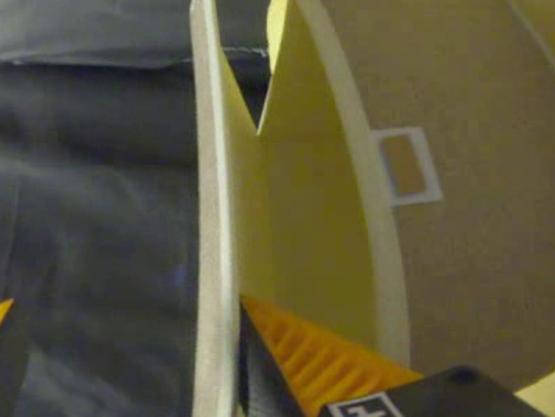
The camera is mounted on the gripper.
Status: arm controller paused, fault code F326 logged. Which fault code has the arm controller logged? Fault code F326
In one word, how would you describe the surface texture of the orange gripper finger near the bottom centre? Ridged
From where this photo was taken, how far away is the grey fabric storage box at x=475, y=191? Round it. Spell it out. Eighteen centimetres
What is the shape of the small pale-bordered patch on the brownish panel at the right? The patch is roughly rectangular.
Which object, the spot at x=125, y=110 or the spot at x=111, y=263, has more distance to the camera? The spot at x=125, y=110
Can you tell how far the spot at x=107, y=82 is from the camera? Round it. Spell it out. One hundred six centimetres
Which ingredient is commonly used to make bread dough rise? Yeast
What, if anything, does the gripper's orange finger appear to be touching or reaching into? The orange finger appears to be at the pale edge of the yellow-lined opening.
